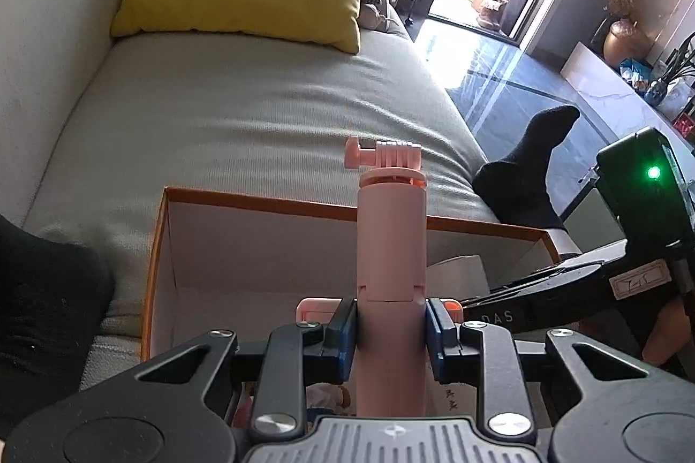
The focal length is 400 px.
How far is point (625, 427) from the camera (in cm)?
5.3
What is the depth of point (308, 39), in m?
0.62
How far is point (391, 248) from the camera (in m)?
0.12
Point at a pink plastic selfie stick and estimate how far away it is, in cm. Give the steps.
Pixel: (392, 196)
Edges: (356, 278), (425, 275)
Size in pixels = sqrt((425 - 356)^2 + (278 - 275)^2) = 69 px
Actual size ≈ 2.2 cm
Distance from the camera = focal length * actual size / size in pixels = 400 * 2.2 / 69 = 12.8 cm
